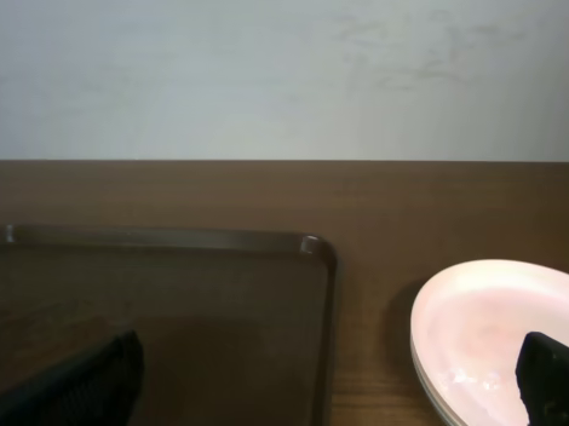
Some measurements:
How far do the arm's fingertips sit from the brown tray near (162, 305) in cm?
29.3 cm
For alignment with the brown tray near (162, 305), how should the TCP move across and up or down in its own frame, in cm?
left 14.7 cm; down 15.1 cm
